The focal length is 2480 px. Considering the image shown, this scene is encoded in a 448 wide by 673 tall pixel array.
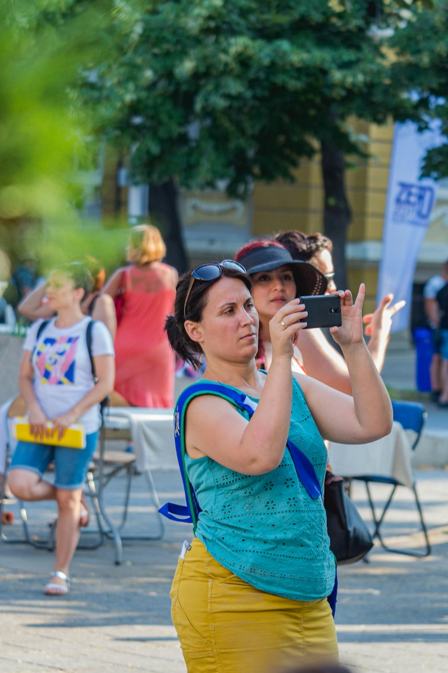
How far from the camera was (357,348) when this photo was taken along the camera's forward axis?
22.0 feet

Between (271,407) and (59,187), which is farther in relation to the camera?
(271,407)

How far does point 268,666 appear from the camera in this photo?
6260 mm

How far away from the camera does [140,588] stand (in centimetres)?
1429

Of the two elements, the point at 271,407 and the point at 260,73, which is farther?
the point at 260,73

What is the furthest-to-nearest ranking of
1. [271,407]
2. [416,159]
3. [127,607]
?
[416,159] > [127,607] > [271,407]

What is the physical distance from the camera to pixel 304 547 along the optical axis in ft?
21.2

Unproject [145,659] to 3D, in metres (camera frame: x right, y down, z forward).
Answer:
(-0.36, 1.48, 11.37)

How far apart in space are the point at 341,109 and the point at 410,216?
141 inches

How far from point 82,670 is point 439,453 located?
15.0 m

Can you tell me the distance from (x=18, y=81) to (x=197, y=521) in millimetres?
4934

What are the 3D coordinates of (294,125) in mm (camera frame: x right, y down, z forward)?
(1122, -3350, 39309)

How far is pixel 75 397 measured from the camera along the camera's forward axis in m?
14.5

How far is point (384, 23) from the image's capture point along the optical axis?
37502 millimetres

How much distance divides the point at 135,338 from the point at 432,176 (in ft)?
68.7

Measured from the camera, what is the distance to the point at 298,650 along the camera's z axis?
252 inches

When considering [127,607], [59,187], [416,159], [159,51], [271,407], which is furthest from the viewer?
[416,159]

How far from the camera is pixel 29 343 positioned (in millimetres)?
14896

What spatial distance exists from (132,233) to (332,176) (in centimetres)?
3878

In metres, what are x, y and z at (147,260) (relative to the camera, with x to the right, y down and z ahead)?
(-0.06, -0.06, 2.09)

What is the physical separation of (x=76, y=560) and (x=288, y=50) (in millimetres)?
20573

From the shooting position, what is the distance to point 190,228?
180 ft

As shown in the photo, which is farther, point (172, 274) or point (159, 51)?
point (159, 51)
